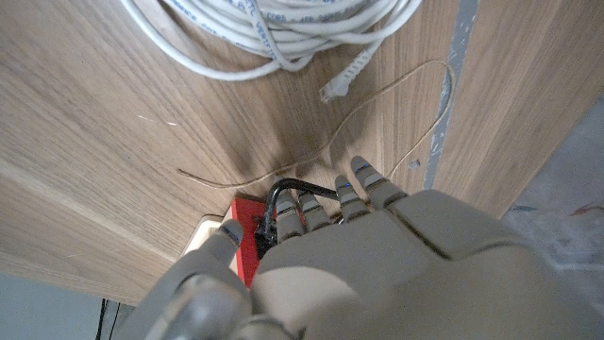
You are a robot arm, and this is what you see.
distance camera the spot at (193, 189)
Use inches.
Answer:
8.1 inches
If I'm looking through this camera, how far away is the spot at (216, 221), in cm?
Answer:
23.8 centimeters
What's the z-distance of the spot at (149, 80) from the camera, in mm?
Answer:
138 millimeters
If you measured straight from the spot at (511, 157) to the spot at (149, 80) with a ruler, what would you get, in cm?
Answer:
50.2 centimeters
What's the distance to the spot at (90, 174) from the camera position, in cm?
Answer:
16.6 centimeters
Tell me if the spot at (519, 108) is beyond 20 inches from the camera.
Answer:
no
